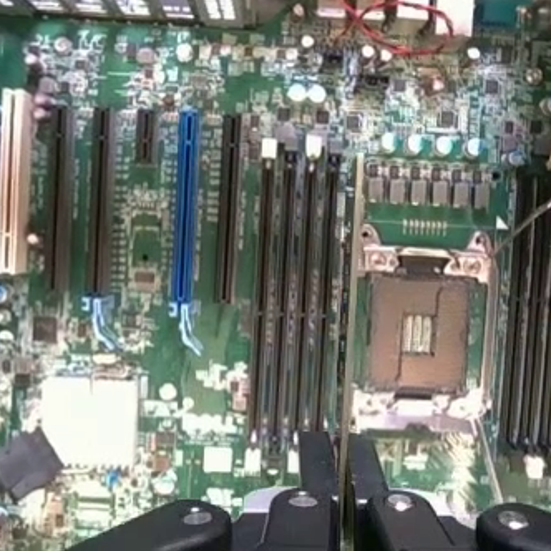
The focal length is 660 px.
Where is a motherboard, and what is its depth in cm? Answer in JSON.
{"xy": [229, 243], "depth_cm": 30.9}
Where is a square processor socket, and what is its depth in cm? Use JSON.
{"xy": [419, 346], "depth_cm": 31.9}
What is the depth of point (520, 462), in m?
0.317
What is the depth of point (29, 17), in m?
0.308
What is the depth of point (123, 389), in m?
0.315
